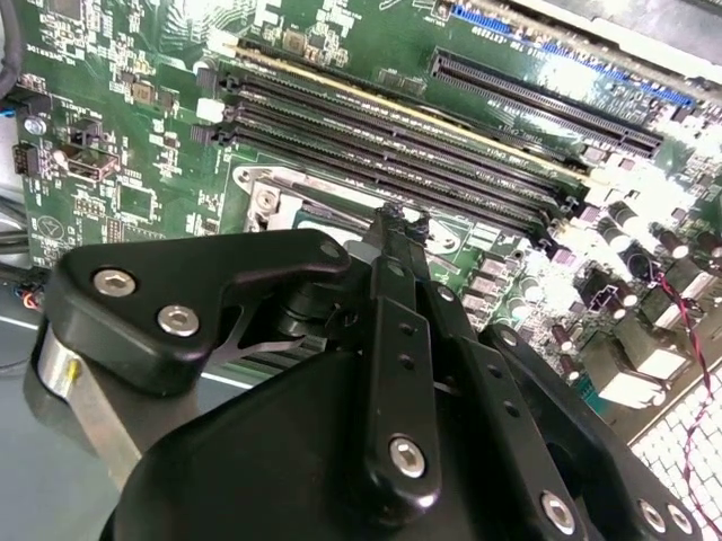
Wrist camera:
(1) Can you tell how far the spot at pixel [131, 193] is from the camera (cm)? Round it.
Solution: Its depth is about 20 cm.
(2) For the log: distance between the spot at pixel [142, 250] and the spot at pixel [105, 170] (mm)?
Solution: Around 127 mm, point to point.
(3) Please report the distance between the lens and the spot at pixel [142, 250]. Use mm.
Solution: Roughly 81 mm from the viewpoint.
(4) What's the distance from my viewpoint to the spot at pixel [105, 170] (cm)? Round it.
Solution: Around 18 cm.
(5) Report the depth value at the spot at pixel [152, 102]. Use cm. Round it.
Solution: About 18 cm.
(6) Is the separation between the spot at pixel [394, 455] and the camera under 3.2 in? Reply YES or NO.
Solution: YES
